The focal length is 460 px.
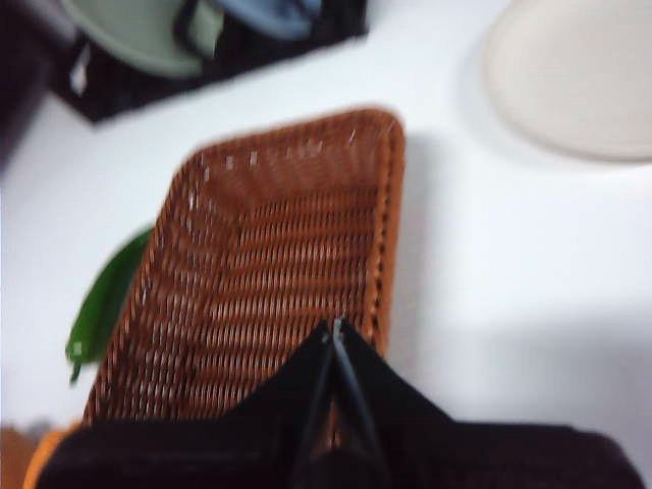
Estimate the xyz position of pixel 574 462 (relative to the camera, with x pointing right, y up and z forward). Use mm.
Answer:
(28, -25, 53)

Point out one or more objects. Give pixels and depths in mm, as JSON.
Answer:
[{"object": "pale plate", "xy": [571, 76], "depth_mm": 319}, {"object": "basket", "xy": [268, 268], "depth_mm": 348}]

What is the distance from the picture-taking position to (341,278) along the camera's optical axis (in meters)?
0.32

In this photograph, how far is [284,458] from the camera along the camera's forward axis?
0.205 feet

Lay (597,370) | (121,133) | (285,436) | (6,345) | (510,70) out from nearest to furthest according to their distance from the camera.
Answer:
(285,436) → (597,370) → (510,70) → (6,345) → (121,133)

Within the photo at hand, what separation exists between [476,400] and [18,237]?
549 mm

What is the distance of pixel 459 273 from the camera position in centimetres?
29.0

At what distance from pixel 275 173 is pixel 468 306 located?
0.18 meters

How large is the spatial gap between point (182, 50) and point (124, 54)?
67 mm

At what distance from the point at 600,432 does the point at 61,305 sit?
1.479 feet

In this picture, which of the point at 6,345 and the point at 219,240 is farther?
the point at 6,345

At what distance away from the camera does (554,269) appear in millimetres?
266

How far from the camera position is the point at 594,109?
0.982ft

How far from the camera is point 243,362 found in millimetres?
316

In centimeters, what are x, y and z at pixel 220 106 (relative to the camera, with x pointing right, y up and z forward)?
(-12.5, 15.0, 50.6)

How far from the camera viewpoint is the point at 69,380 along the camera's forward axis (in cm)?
38.7

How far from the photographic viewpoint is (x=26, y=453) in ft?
1.13

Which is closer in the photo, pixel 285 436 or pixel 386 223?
pixel 285 436
